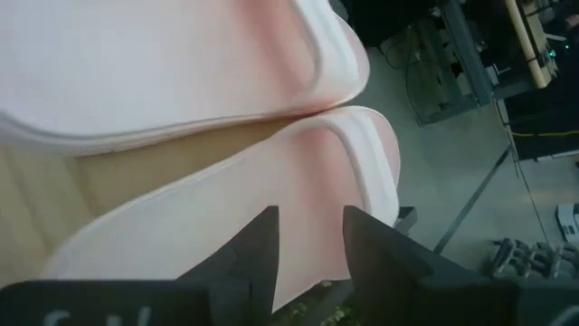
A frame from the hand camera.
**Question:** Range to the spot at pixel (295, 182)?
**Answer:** 0.18 m

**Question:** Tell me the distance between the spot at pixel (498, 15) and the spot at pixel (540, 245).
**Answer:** 1.98 m

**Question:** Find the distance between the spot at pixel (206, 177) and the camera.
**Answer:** 0.16 m

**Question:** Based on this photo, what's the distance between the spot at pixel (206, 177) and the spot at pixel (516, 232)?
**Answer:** 3.88 m

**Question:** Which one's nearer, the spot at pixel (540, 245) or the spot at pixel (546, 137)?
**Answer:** the spot at pixel (540, 245)

